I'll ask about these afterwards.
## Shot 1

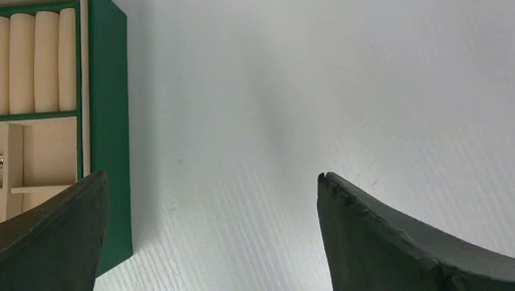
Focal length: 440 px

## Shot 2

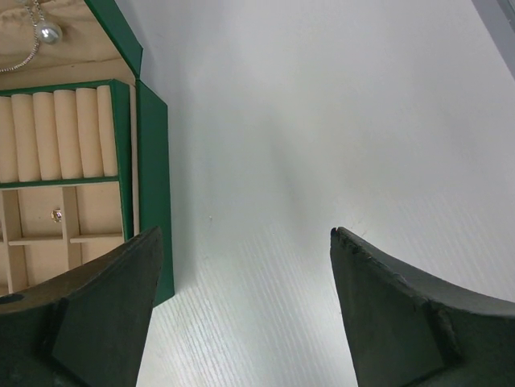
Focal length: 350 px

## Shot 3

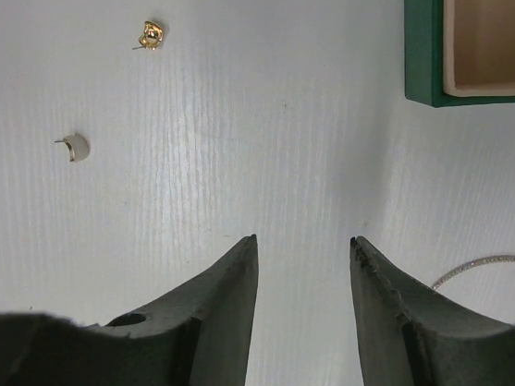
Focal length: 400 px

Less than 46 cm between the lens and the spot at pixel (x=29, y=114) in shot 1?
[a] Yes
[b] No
[a] Yes

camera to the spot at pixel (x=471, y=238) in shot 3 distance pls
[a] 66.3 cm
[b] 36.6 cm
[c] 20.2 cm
[c] 20.2 cm

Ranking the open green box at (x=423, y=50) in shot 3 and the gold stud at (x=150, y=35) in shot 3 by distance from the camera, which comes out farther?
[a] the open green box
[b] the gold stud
[b] the gold stud

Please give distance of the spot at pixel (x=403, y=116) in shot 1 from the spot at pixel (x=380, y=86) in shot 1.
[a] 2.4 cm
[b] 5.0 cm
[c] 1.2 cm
[a] 2.4 cm

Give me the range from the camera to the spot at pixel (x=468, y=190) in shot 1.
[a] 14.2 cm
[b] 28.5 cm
[b] 28.5 cm

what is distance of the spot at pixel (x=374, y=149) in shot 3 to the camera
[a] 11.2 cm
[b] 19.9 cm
[b] 19.9 cm

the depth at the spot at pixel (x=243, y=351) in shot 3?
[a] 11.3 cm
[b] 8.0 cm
[a] 11.3 cm

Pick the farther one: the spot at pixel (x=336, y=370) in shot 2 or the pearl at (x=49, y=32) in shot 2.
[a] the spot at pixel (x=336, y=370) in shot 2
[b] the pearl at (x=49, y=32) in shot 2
[a] the spot at pixel (x=336, y=370) in shot 2

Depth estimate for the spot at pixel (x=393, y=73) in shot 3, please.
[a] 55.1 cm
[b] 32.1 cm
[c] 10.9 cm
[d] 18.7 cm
[d] 18.7 cm

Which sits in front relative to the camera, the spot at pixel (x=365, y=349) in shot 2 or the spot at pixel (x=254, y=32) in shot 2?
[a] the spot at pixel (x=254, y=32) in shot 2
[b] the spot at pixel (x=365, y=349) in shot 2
[b] the spot at pixel (x=365, y=349) in shot 2

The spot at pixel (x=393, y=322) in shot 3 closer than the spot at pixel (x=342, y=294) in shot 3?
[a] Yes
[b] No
[a] Yes

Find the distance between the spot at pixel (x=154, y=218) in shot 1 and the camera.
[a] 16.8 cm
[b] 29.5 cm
[b] 29.5 cm

